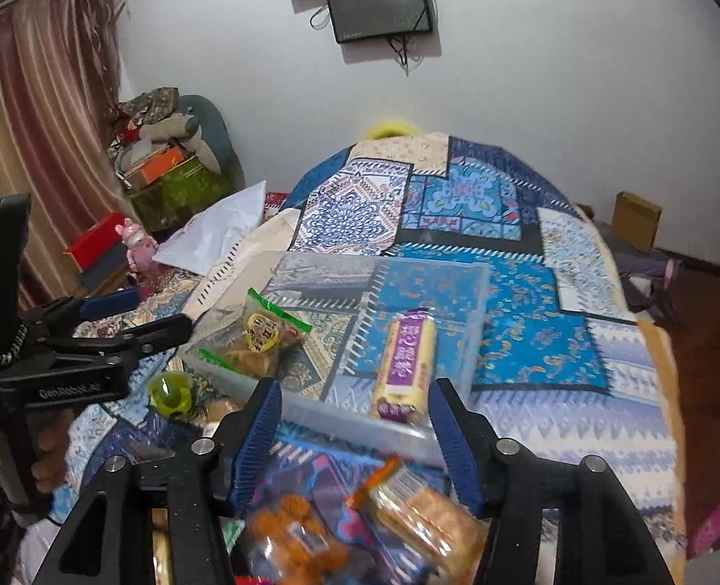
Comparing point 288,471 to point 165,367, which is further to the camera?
point 165,367

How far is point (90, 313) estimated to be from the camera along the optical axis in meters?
0.174

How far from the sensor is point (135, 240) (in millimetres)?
889

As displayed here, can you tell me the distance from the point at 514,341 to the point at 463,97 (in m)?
1.192

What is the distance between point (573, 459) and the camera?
177 mm

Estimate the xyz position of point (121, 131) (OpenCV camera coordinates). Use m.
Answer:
(-1.494, -1.052, 1.372)

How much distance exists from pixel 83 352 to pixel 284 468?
183mm

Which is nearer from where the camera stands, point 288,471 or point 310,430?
point 288,471

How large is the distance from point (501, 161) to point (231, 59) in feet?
4.774

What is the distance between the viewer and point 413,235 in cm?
48.1

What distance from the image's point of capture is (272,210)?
958 mm

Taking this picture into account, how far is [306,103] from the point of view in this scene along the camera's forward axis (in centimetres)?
129.0

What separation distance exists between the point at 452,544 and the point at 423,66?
1409mm

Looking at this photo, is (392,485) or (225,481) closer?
(225,481)

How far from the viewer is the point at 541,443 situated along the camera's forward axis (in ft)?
0.649

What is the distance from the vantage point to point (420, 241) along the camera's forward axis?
1.551 feet

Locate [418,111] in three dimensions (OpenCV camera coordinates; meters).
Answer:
(0.254, -0.776, 1.181)

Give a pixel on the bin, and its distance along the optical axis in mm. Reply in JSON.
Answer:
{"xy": [457, 328], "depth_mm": 309}
